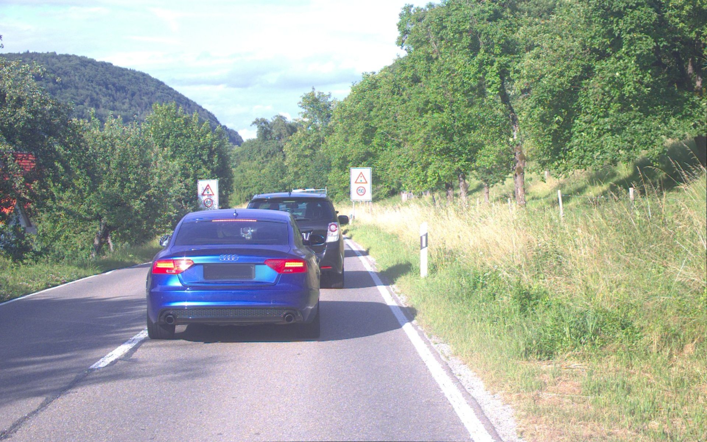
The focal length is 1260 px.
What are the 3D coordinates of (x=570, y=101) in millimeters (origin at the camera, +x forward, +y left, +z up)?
(31517, -5481, 2864)

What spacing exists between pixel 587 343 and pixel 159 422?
454 cm

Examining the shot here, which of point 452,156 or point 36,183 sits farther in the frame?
point 452,156

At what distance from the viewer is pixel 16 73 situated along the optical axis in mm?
32565

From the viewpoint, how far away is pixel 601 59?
31.3 m

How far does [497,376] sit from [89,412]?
354 centimetres

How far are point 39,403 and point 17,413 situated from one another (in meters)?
0.29

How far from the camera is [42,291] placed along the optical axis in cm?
2204

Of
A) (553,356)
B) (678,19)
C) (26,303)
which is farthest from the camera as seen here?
(678,19)

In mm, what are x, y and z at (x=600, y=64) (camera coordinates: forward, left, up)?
(31528, -6214, 3781)

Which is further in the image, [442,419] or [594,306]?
[594,306]

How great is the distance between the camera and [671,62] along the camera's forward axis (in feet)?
108

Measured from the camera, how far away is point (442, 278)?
2145 cm

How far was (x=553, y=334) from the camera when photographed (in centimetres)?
1173

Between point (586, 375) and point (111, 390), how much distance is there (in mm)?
3900

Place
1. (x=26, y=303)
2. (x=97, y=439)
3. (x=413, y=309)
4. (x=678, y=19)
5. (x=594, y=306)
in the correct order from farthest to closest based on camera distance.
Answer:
(x=678, y=19), (x=26, y=303), (x=413, y=309), (x=594, y=306), (x=97, y=439)

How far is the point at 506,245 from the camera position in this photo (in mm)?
23314

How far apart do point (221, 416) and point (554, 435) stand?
2348mm

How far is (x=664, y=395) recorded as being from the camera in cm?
925

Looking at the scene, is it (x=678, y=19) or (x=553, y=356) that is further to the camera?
(x=678, y=19)

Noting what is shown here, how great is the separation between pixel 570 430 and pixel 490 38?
31072 mm

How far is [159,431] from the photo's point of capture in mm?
8249

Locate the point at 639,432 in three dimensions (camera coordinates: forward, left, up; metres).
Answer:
(7.97, -1.82, -1.35)
